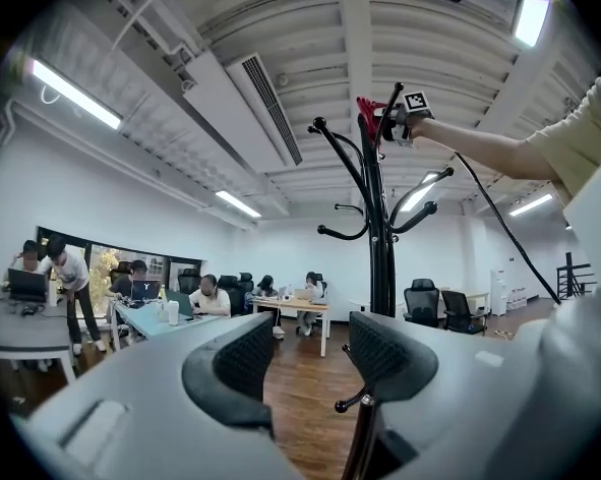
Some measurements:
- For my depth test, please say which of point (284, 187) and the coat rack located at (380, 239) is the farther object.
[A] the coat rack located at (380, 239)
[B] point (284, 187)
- [B]
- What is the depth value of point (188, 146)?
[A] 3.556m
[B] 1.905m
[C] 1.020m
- [B]
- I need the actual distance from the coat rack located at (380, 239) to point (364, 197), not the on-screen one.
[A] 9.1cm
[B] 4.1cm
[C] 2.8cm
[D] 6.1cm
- [A]
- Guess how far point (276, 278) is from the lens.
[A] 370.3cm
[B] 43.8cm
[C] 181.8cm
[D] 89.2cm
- [A]
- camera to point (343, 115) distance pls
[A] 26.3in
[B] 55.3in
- [B]
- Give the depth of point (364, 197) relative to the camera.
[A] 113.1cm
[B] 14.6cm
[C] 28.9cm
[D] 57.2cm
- [C]
